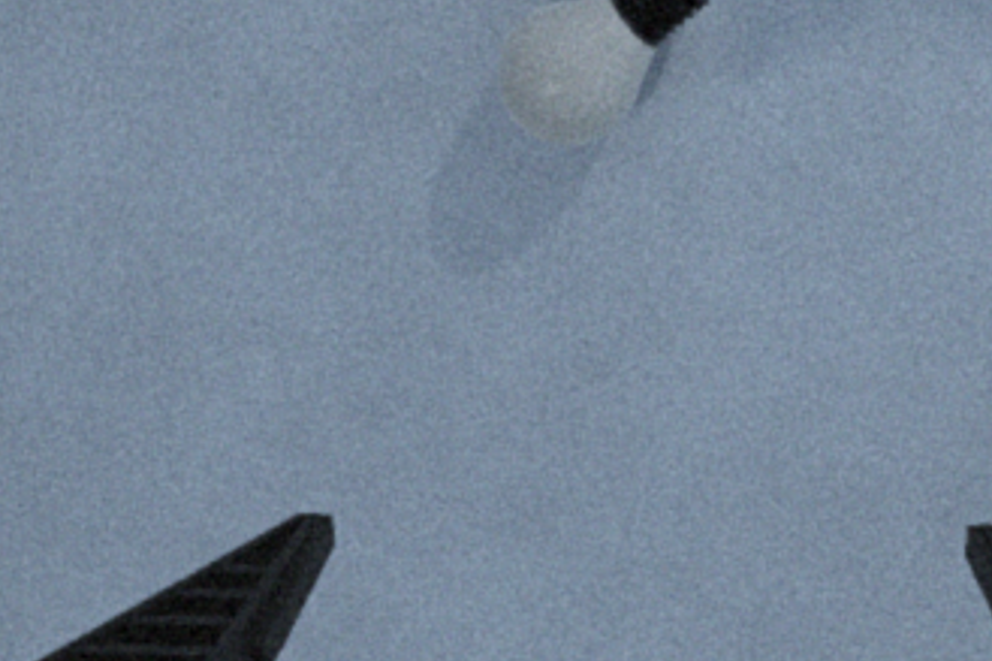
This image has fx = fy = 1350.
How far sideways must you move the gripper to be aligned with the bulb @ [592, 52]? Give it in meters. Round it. left 0.01 m
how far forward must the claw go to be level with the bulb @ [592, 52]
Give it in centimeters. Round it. roughly 11 cm
